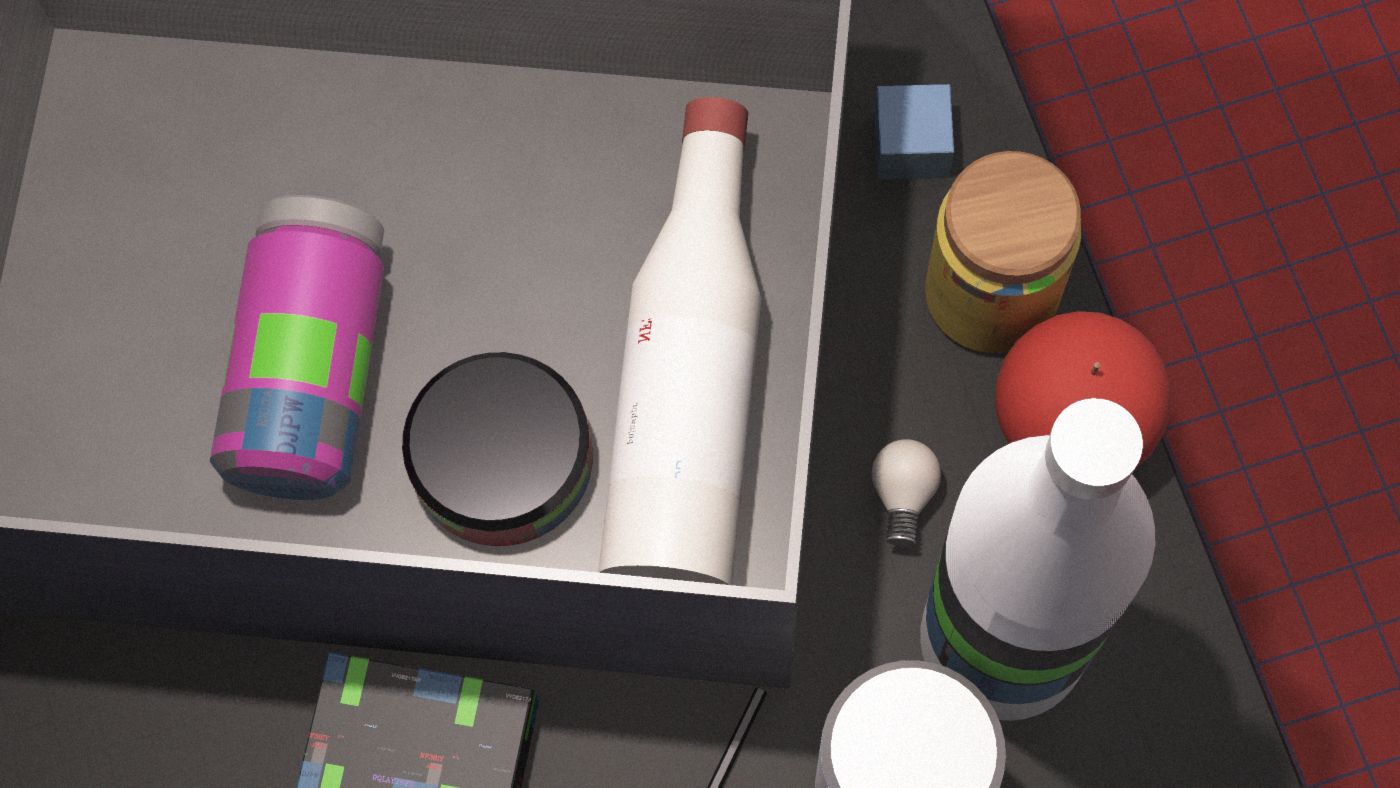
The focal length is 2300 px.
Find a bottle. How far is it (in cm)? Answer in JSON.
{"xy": [688, 372], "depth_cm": 101.8}
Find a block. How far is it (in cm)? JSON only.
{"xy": [913, 131], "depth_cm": 108.8}
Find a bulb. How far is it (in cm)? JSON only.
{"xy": [905, 486], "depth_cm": 103.5}
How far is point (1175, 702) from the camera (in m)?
1.03
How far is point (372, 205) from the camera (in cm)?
111.3
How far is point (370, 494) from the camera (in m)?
1.07
